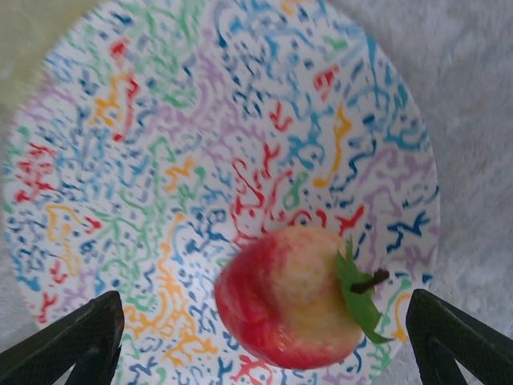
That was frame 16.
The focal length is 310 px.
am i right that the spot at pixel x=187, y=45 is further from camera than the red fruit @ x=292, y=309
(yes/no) Yes.
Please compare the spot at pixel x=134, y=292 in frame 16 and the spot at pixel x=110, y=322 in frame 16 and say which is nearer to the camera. spot at pixel x=110, y=322 in frame 16
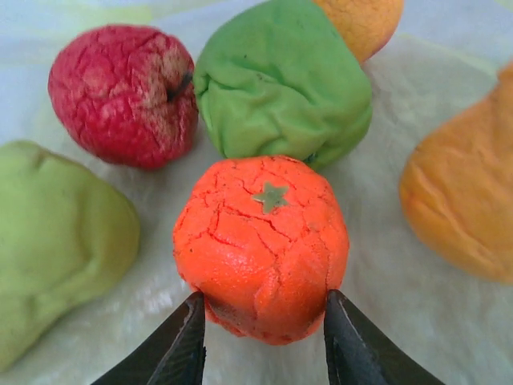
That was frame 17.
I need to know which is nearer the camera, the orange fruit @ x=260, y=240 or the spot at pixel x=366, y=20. orange fruit @ x=260, y=240
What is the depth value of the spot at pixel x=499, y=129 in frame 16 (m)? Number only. 0.141
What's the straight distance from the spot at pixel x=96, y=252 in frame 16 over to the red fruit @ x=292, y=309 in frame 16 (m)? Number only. 0.138
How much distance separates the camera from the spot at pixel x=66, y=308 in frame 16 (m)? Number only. 0.199
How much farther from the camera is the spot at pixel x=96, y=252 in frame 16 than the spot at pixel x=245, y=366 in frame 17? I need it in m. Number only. 0.078
